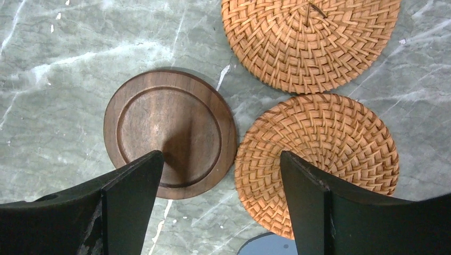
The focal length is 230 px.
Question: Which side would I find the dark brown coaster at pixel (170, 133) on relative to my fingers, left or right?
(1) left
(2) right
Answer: 1

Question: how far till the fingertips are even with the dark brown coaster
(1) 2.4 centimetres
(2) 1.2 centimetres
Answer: 2

